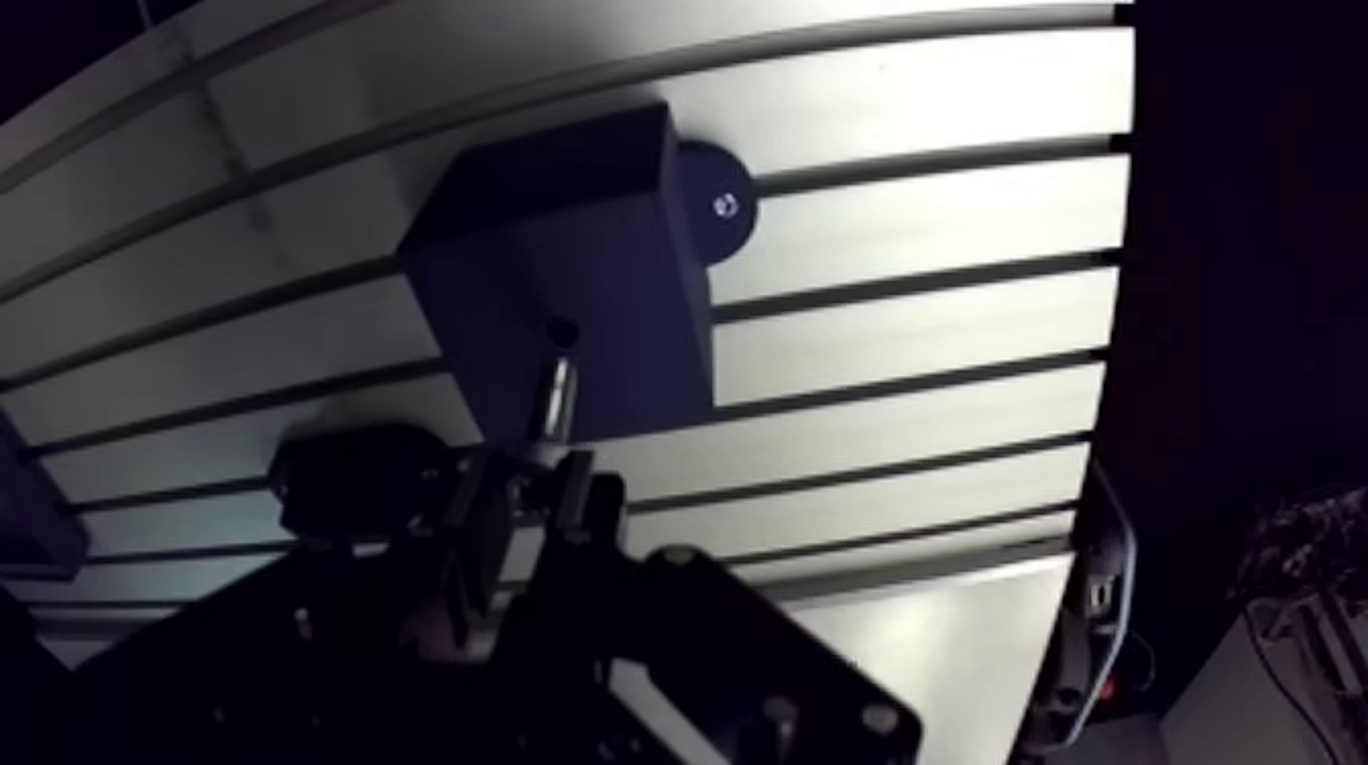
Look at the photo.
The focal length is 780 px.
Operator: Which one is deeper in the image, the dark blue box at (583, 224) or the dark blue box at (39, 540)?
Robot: dark blue box at (39, 540)
